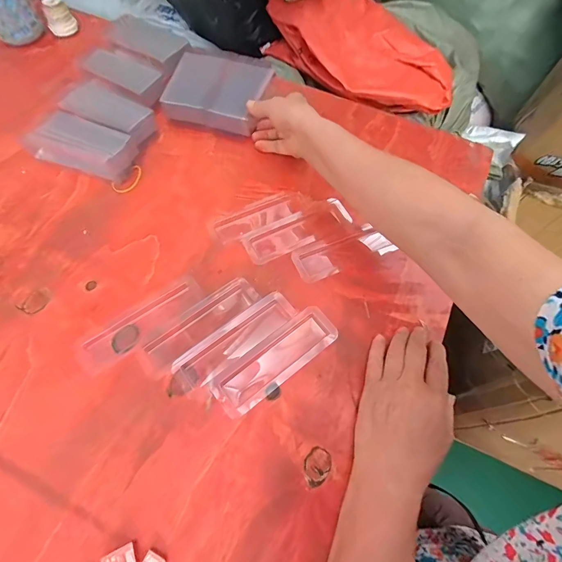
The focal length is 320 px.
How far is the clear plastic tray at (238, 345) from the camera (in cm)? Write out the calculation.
Edges: (168, 389), (287, 299)
Actual span ~ 15.9 cm
Apparent span = sqrt((287 - 168)**2 + (389 - 299)**2) = 149 px
Distance from the camera = focal length * actual span / apparent span = 320 * 15.9 / 149 = 34.1 cm
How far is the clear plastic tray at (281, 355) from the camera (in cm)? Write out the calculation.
Edges: (220, 402), (328, 319)
Actual span ~ 14.3 cm
Apparent span = sqrt((328 - 220)**2 + (402 - 319)**2) = 136 px
Distance from the camera = focal length * actual span / apparent span = 320 * 14.3 / 136 = 33.6 cm
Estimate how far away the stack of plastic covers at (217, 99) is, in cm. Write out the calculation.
Edges: (171, 77), (260, 98)
Actual span ~ 13.8 cm
Apparent span = sqrt((260 - 171)**2 + (98 - 77)**2) = 91 px
Distance from the camera = focal length * actual span / apparent span = 320 * 13.8 / 91 = 48.5 cm
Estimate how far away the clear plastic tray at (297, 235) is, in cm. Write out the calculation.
Edges: (245, 251), (348, 212)
Actual span ~ 13.8 cm
Apparent span = sqrt((348 - 245)**2 + (251 - 212)**2) = 110 px
Distance from the camera = focal length * actual span / apparent span = 320 * 13.8 / 110 = 40.1 cm
